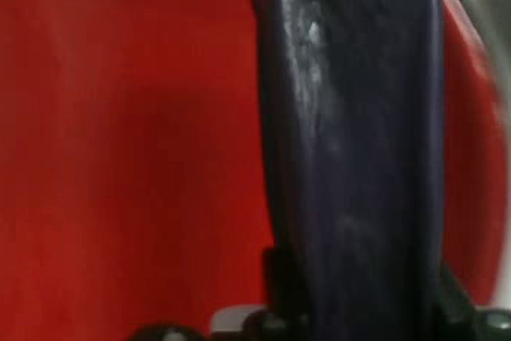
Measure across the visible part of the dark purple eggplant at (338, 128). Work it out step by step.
Real size ≈ 3.1 cm
Endpoints: (263, 133), (442, 122)
Size in the image = √((442 − 263)² + (133 − 122)²) = 179 px
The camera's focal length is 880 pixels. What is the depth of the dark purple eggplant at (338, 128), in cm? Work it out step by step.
Depth = focal length × real size / size in the image = 880 × 3.1 / 179 = 15.2 cm
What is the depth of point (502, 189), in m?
0.278
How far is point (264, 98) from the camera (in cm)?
15.5
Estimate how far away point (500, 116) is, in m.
0.282
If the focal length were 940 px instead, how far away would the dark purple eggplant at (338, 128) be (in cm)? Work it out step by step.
Depth = focal length × real size / size in the image = 940 × 3.1 / 179 = 16.3 cm
